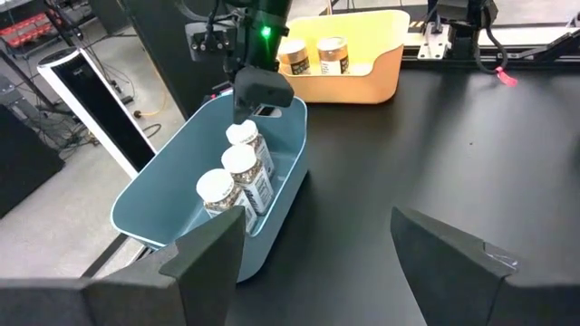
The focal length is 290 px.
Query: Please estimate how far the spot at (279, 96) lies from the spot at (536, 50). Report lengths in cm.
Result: 55.1 cm
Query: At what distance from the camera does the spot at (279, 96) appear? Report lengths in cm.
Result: 32.4 cm
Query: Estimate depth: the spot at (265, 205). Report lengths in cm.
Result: 43.5 cm
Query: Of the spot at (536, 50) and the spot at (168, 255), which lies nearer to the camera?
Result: the spot at (168, 255)
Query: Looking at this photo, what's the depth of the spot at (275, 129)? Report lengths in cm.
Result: 50.4 cm
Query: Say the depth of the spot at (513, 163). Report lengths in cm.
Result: 42.2 cm
